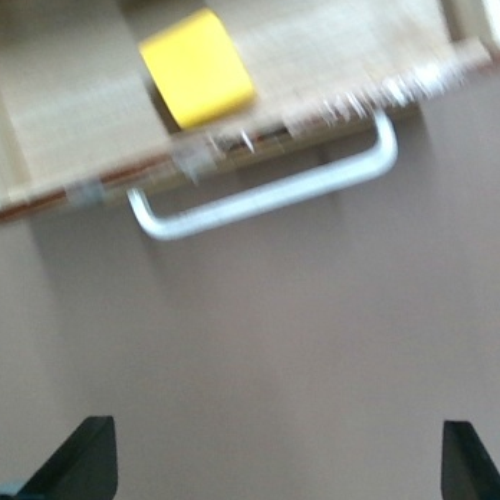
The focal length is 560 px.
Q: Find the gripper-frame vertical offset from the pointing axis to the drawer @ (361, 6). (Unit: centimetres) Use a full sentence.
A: In the gripper frame, the vertical correction needed to align with the drawer @ (361, 6) is 18.4 cm up.
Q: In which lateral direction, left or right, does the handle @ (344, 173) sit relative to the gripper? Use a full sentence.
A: The side of the gripper that the handle @ (344, 173) is on is the right.
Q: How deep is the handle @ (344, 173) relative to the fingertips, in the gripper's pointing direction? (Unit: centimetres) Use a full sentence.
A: The along-axis distance from the fingertips to the handle @ (344, 173) works out to 18.5 cm.
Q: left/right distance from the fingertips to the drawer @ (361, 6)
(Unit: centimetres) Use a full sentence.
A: The side offset from the fingertips to the drawer @ (361, 6) works out to 4.0 cm to the right.
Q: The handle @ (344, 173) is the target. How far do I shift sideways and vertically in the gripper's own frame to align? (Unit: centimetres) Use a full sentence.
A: Aligning the claw with the handle @ (344, 173) in the gripper's own frame takes 2.6 cm to the right and 7.5 cm up.
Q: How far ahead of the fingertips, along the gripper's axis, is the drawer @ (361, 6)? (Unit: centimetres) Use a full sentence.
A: The remaining forward travel before the fingers are even with the drawer @ (361, 6) is 22.6 cm.
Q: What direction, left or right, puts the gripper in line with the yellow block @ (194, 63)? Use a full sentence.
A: To grasp the yellow block @ (194, 63), the jaws have to slide left.
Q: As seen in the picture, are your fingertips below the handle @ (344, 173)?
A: Yes.
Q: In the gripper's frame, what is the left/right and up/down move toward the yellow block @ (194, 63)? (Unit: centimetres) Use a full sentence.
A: The in-plane displacement from the gripper axis to the yellow block @ (194, 63) amounts to 6.1 cm to the left and 13.8 cm up.
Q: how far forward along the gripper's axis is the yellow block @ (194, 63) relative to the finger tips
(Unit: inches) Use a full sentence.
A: In the gripper's forward direction, the gap from the tips to the yellow block @ (194, 63) measures 6.9 in.
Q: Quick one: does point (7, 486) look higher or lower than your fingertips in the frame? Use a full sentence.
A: In the frame, point (7, 486) appears lower than the fingertips.
